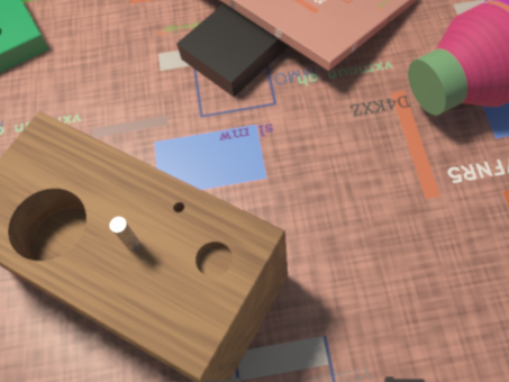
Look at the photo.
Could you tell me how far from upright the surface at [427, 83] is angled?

About 0°.

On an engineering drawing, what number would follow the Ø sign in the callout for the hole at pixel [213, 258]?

About 0.014 m.

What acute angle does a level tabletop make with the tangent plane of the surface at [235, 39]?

About 0°.

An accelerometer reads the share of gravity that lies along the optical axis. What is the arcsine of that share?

About 64°.

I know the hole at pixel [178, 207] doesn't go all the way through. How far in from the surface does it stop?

About 0.007 m.

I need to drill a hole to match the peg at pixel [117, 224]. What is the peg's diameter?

About 0.006 m.

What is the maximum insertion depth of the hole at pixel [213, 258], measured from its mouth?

About 0.005 m.

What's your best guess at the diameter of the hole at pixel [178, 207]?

About 0.005 m.

